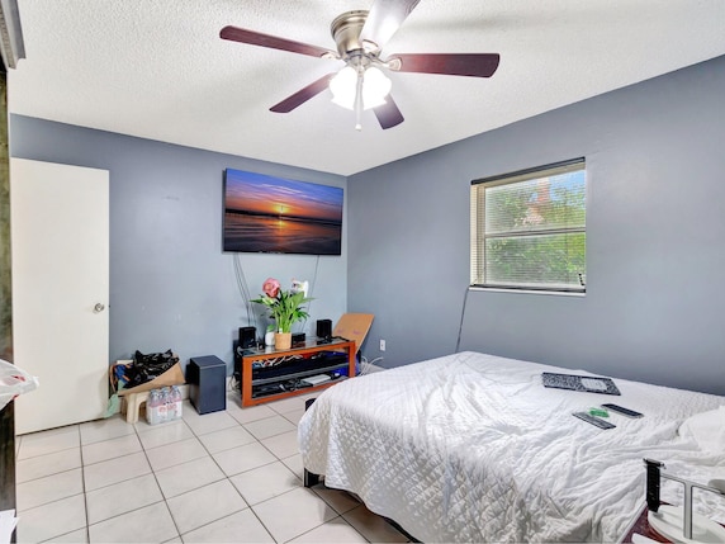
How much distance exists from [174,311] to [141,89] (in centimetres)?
189

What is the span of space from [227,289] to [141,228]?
94 centimetres

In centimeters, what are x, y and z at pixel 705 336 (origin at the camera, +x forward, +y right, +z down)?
(202, 191, 36)

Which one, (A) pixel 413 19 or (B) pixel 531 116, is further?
(B) pixel 531 116

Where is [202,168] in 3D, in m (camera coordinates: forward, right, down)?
(3.53, -1.55, -1.01)

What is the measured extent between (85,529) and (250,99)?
256 cm

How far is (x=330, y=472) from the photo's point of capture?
5.97 ft

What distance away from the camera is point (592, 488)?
112 cm

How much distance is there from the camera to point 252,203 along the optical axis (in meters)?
3.78

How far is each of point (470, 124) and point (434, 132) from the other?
307mm

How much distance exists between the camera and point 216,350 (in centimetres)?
363

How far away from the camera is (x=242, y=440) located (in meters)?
2.60

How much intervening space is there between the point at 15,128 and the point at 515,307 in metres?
4.04

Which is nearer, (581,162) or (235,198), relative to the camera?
(581,162)

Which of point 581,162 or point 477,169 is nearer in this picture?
point 581,162

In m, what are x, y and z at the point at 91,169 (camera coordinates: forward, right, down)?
(2.88, -2.13, -0.81)

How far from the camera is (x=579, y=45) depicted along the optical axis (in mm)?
1876

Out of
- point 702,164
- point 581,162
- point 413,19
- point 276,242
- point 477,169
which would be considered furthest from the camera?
point 276,242

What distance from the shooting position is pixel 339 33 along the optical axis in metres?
1.71

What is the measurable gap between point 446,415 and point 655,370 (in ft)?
4.92

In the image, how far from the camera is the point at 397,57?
1.68m

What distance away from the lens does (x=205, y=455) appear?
7.82 ft

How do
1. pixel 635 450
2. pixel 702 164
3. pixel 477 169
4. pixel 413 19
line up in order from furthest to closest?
pixel 477 169
pixel 702 164
pixel 413 19
pixel 635 450
